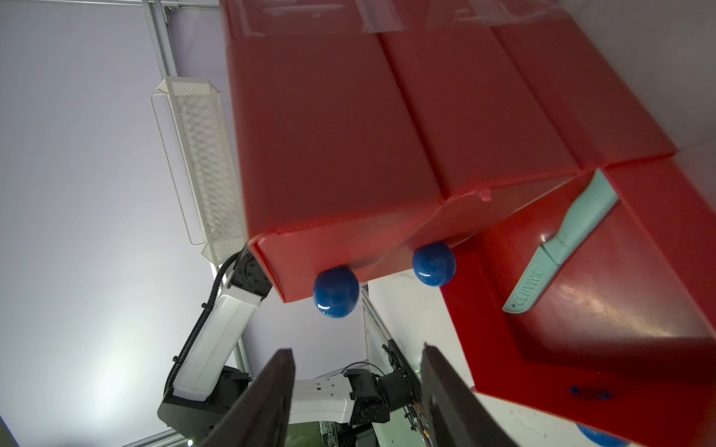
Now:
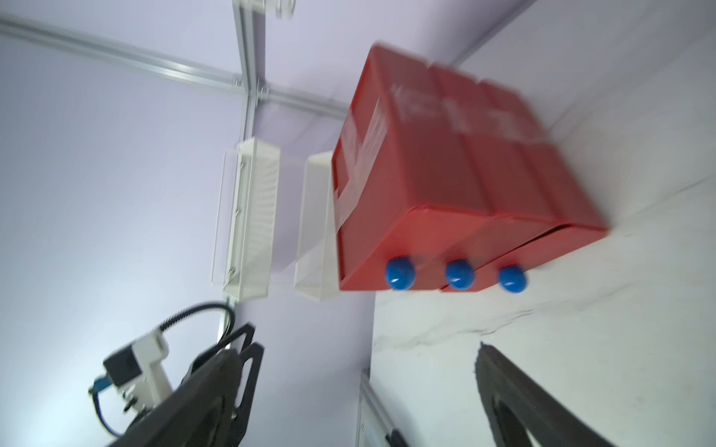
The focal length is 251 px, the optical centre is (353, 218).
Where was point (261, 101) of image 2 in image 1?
[170, 10]
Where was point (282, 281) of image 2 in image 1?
hidden
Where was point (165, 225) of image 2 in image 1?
[120, 196]
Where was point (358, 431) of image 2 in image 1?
[366, 333]
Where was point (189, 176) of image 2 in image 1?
[121, 135]
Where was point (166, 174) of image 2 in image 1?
[94, 139]
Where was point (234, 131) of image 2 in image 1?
[151, 64]
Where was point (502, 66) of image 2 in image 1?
out of view
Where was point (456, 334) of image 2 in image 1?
hidden
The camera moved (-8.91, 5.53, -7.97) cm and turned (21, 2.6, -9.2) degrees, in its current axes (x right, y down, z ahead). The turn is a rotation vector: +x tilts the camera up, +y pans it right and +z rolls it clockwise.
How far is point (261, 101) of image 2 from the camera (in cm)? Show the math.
In image 1: (170, 10)
Lens distortion: small, but non-square pixels can throw off triangulation
Depth by eye ≈ 67.7 cm
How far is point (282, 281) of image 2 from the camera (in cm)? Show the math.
In image 1: hidden, so can't triangulate
Depth by eye ≈ 69.6 cm
